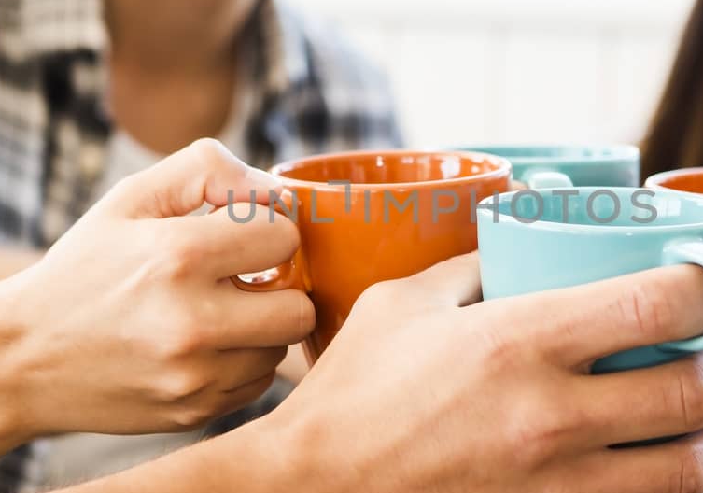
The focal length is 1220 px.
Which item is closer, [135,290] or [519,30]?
[135,290]

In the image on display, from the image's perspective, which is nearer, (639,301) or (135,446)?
(639,301)

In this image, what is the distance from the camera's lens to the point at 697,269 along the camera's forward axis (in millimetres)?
486

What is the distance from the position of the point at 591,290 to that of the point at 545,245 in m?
0.03

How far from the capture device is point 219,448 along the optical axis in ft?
1.78

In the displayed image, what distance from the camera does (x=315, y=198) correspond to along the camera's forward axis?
0.57 m

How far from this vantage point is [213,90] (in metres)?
1.46

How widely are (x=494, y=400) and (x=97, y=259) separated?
0.23 meters

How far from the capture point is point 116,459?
1198 millimetres

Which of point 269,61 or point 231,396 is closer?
point 231,396

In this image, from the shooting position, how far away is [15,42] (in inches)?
52.3

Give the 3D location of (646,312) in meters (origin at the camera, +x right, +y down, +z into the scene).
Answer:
(0.12, 0.03, 0.48)

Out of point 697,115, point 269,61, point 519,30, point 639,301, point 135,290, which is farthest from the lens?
point 519,30

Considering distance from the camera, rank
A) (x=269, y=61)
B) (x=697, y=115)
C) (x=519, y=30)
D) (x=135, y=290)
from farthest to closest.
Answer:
(x=519, y=30)
(x=269, y=61)
(x=697, y=115)
(x=135, y=290)

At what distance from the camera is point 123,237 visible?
2.02ft

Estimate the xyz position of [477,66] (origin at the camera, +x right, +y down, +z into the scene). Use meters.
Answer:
(0.19, -0.27, 1.80)

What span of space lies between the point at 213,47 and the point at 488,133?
1.71 ft

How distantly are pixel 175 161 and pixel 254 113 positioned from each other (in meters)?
0.81

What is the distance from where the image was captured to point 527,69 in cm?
178

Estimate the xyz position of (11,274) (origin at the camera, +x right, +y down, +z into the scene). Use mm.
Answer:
(-236, 19, 870)

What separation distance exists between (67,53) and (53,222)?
18 centimetres

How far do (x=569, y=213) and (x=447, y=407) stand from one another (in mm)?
120

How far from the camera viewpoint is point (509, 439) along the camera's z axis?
1.65 ft
